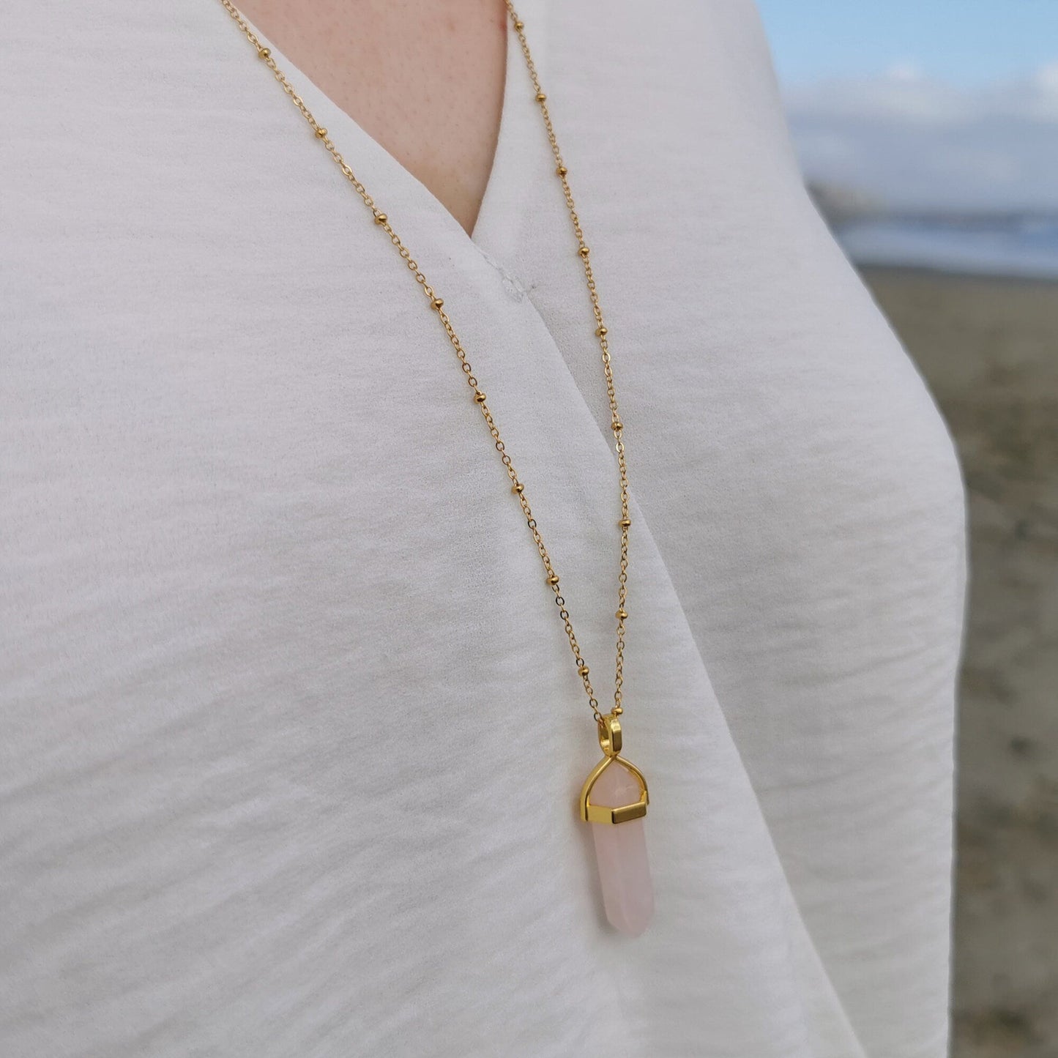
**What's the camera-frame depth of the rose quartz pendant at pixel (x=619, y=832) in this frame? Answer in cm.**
About 27.5 cm

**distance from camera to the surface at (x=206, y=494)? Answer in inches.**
About 9.5 in

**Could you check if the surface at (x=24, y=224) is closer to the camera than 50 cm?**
Yes

